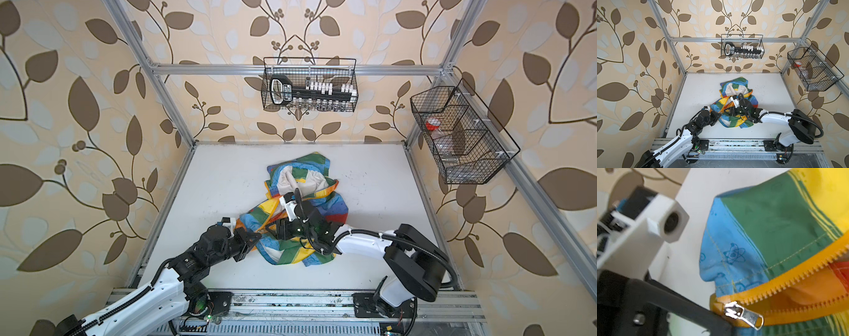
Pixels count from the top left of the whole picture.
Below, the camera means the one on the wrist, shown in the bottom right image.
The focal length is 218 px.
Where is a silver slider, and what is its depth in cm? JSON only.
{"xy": [741, 312], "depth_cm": 15.2}
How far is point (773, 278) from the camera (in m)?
0.147
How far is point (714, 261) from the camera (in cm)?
16.4
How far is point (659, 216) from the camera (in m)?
0.174
